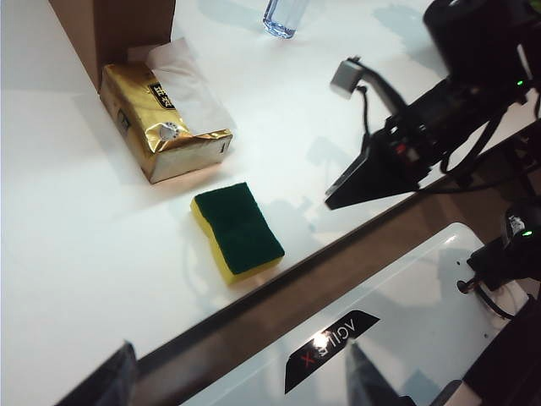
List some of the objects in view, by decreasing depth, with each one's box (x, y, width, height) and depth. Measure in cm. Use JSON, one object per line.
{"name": "clear plastic bottle", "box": [263, 0, 46, 39], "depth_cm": 65.9}
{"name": "green and yellow sponge", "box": [190, 183, 95, 101], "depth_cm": 41.9}
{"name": "gold tissue pack", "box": [100, 63, 132, 121], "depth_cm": 41.3}

